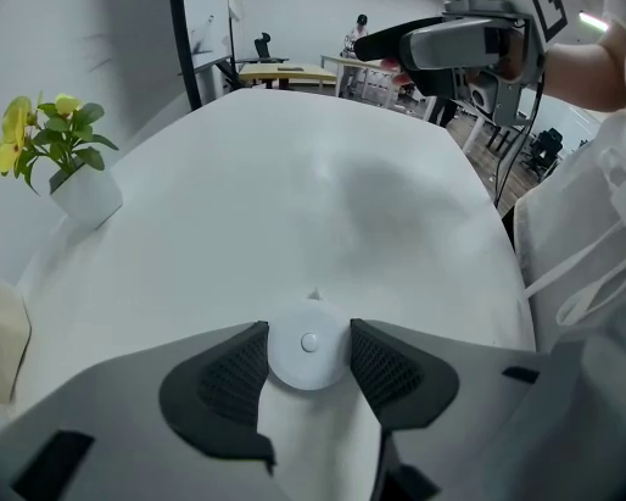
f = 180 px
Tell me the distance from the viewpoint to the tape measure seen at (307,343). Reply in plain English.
From the viewpoint of this photo, the tape measure seen at (307,343) is 9.5 centimetres away.
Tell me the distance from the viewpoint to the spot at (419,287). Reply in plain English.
From the viewpoint of this photo, the spot at (419,287) is 13.8 centimetres away.
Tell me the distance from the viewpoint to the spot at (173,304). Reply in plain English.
From the viewpoint of this photo, the spot at (173,304) is 11.2 centimetres away.
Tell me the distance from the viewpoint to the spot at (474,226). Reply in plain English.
From the viewpoint of this photo, the spot at (474,226) is 18.3 centimetres away.
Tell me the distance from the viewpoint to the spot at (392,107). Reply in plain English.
From the viewpoint of this photo, the spot at (392,107) is 260.5 centimetres away.
